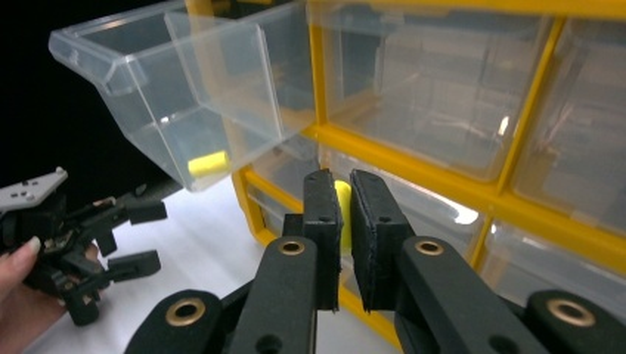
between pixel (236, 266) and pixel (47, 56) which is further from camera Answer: pixel (47, 56)
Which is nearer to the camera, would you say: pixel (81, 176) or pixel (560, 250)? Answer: pixel (560, 250)
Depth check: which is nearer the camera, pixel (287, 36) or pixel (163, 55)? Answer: pixel (163, 55)
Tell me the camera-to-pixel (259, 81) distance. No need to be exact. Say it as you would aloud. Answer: eighteen centimetres
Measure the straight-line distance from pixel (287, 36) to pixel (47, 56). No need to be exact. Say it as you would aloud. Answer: one hundred twenty-three centimetres
